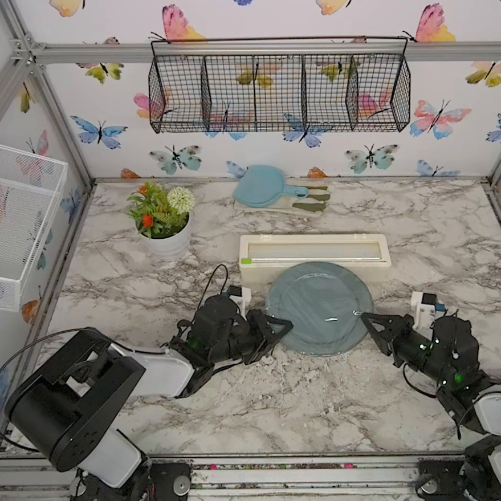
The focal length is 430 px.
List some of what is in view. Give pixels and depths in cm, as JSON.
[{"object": "white pot with plant", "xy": [162, 219], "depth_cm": 94.9}, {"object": "aluminium base rail", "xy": [262, 484], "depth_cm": 76.7}]
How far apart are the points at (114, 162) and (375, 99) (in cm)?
72.7
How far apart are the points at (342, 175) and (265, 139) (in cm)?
26.0
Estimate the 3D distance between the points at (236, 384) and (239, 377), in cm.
1.5
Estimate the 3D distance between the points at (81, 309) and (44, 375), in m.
0.536
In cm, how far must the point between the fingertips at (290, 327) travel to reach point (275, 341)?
7.7
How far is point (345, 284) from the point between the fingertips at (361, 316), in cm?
8.2
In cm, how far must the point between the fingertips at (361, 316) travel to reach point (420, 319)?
11.3
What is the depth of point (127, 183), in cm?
125.3
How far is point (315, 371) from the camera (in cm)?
88.6
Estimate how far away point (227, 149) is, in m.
1.190
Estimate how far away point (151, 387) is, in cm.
57.1
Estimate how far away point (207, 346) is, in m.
0.703
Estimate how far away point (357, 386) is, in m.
0.868
